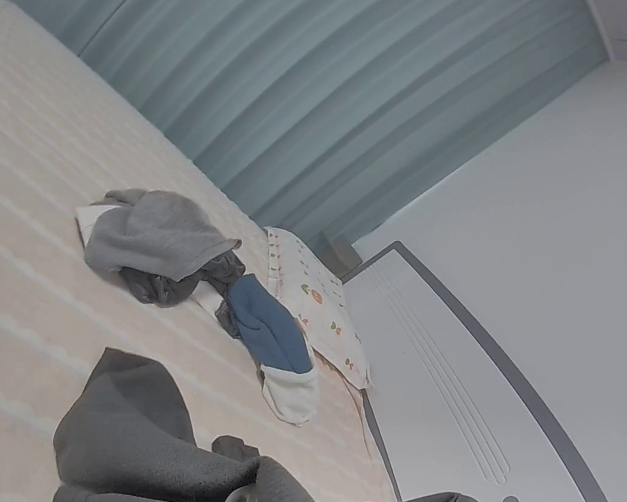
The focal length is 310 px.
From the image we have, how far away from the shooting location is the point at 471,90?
1602 mm

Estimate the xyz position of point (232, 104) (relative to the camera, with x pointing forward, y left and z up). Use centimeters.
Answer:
(143.5, 35.8, 70.1)

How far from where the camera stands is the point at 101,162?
0.583 m

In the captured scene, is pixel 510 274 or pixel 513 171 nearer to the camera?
pixel 510 274

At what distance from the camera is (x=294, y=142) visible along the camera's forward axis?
1.568 metres

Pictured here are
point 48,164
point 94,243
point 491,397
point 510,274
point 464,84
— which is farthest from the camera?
point 464,84

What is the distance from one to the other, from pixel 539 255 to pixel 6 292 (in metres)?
1.328

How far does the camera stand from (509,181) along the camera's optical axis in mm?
1397

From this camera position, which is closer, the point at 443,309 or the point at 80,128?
the point at 80,128

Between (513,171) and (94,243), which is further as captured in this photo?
(513,171)

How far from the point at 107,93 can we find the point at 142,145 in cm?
33.3

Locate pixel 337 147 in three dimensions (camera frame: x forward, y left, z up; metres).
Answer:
(1.629, -0.128, 0.526)

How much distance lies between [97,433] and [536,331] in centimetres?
101.6

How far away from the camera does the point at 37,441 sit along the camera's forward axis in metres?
0.161

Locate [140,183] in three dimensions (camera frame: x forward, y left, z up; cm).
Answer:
(67.7, 39.3, 17.5)

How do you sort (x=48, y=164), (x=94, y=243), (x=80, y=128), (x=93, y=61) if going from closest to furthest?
(x=94, y=243) < (x=48, y=164) < (x=80, y=128) < (x=93, y=61)

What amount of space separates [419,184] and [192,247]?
158.6cm

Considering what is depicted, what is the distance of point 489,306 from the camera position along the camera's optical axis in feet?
3.162

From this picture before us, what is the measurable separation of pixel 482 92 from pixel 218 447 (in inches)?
78.75

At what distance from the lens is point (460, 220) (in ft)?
4.602

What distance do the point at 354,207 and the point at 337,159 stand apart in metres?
0.286

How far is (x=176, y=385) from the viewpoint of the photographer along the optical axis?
12.32 inches

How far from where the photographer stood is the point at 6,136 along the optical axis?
14.35 inches
